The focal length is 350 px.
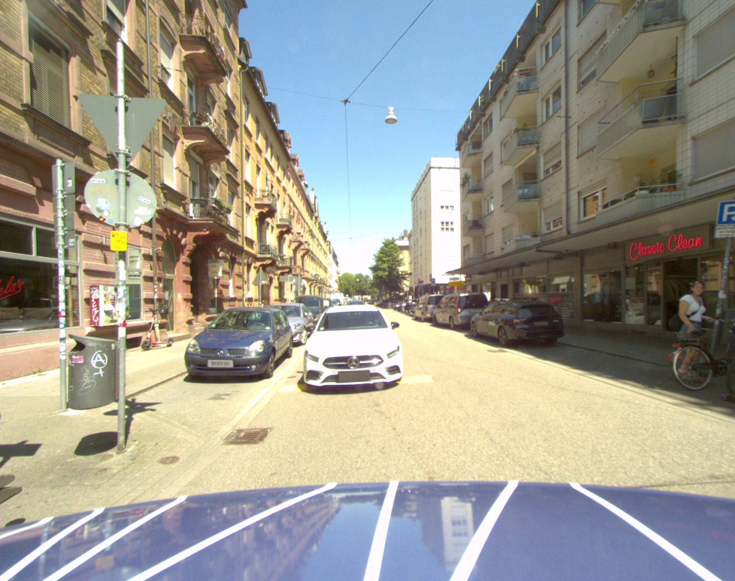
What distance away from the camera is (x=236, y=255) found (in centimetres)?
1949

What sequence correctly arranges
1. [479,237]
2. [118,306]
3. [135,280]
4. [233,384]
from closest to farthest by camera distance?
1. [233,384]
2. [118,306]
3. [135,280]
4. [479,237]

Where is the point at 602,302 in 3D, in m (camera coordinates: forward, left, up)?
(13.68, -9.65, -0.51)

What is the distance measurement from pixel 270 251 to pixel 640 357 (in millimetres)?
21061

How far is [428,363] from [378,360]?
3.16m

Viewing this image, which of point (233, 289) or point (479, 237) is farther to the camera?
point (479, 237)

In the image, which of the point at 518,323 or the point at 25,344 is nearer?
the point at 25,344

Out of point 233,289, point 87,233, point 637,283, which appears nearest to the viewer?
point 87,233

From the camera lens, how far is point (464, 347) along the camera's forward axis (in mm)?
11769

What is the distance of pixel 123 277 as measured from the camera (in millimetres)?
10449

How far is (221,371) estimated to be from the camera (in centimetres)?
649

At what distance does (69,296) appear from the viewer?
878cm

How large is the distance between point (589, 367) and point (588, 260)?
27.6ft

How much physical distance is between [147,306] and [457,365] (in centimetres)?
954

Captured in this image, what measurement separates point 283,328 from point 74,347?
15.3ft

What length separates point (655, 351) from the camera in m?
9.10

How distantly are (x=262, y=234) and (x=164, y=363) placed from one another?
1628 centimetres

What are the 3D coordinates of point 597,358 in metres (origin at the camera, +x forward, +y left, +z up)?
(8.80, -6.13, -1.81)

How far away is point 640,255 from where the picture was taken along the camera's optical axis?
11591 millimetres

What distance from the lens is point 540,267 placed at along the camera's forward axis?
18734 mm

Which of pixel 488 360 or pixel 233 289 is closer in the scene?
pixel 488 360

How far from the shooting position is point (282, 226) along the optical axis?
3081cm

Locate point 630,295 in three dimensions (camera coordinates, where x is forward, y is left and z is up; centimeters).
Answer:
(1259, -1001, -20)
